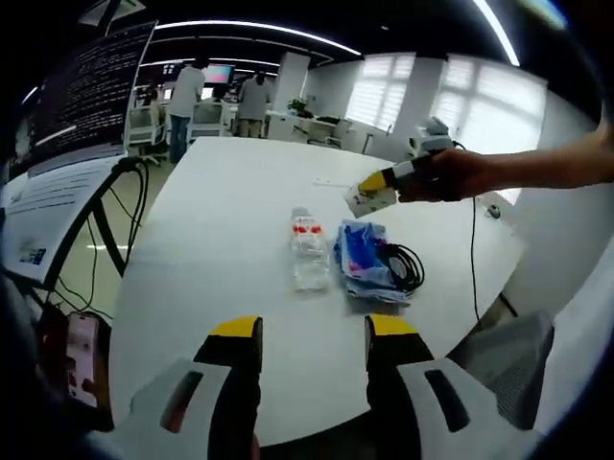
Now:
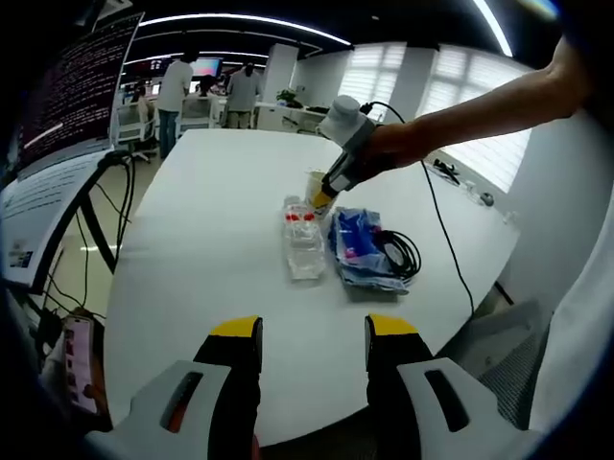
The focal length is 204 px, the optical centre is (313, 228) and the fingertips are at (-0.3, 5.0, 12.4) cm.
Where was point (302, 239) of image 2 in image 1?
[309, 251]
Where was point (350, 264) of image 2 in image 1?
[354, 277]
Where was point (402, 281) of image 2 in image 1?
[404, 294]
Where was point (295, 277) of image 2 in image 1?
[300, 287]
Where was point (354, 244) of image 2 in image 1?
[359, 257]
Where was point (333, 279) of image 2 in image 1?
[337, 290]
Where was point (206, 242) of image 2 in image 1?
[215, 250]
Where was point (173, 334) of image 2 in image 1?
[177, 335]
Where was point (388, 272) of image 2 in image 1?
[390, 285]
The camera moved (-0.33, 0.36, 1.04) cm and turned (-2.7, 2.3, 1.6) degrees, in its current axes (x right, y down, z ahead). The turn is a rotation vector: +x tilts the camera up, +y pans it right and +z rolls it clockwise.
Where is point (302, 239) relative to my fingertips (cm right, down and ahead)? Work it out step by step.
Same point in image 1: (309, 251)
Lens distortion: small
With the camera's turn undone = (309, 251) rotated by (2.7, -2.3, -1.6) degrees = (301, 242)
Shift in y = 242 - 239 = 3 px, too small to triangulate
Estimated depth ≈ 29.9 cm
Right of the camera = (x - centre x) * depth / focal length = (302 - 313) * 29.9 / 204 = -1.6 cm
Down from the camera = (y - centre y) * depth / focal length = (239 - 228) * 29.9 / 204 = 1.6 cm
Offset = (right, down, depth) - fingertips = (-1.6, 1.6, 29.9) - (-0.3, 5.0, 12.4) = (-1.3, -3.4, 17.5) cm
Is that point where the fingertips would close? no
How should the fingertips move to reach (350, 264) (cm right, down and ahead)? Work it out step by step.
Same point in image 1: (354, 277)
Lens distortion: small
With the camera's turn undone = (354, 277) rotated by (2.7, -2.3, -1.6) degrees = (346, 266)
Shift in x = 346 - 350 = -4 px, too small to triangulate
Estimated depth ≈ 29.9 cm
Right of the camera ≈ 5.6 cm
Down from the camera ≈ 5.5 cm
Offset = (right, down, depth) - fingertips = (5.6, 5.5, 29.9) - (-0.3, 5.0, 12.4) = (5.9, 0.5, 17.5) cm
Is that point where the fingertips would close? no
